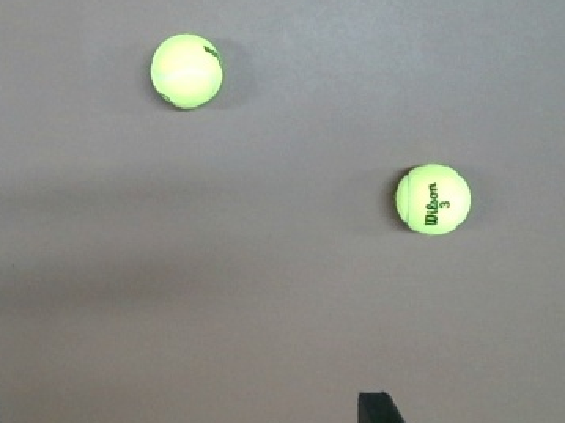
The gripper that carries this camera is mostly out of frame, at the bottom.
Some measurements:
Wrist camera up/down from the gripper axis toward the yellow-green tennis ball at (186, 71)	up
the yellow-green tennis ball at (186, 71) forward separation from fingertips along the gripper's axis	39.8 centimetres
